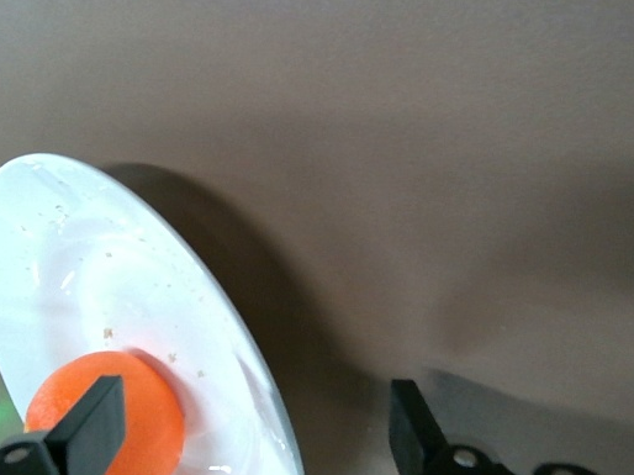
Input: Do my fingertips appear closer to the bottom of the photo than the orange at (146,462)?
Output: No
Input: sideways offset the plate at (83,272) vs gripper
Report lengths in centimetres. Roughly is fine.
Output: Left 9 centimetres
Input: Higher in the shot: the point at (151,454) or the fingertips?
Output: The fingertips
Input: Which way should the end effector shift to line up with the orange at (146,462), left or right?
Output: Left
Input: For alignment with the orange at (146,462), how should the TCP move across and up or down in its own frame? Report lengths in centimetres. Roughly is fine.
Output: Left 5 centimetres / down 5 centimetres
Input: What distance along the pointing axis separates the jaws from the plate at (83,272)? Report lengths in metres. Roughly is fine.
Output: ~0.07 metres
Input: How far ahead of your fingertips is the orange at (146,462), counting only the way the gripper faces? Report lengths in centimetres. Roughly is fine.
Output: ~3 centimetres
